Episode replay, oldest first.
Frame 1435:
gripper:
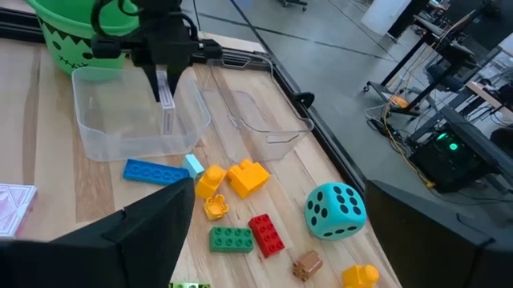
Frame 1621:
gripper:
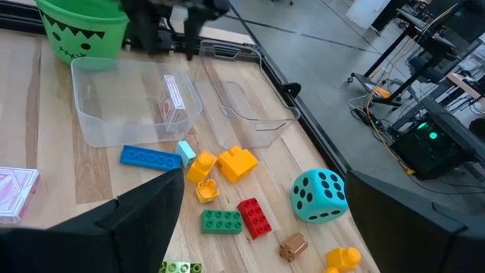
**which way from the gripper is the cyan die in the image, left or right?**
right

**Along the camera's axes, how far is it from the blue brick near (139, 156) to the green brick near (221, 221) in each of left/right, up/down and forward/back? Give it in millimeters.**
right 143 mm, down 101 mm and back 27 mm

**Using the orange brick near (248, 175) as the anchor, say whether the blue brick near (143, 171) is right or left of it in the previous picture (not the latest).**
left

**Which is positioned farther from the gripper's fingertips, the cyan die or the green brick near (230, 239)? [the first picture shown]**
the cyan die

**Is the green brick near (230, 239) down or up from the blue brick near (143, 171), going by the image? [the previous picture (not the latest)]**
down

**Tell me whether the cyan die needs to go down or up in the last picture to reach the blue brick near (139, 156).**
up

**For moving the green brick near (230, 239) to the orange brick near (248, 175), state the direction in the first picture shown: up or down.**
up

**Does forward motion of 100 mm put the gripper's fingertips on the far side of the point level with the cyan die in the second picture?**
no

